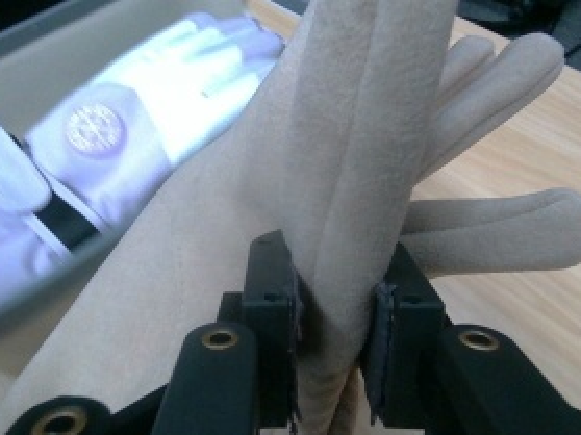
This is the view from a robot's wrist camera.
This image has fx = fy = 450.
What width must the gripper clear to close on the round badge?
28 millimetres

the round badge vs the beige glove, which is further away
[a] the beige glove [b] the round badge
b

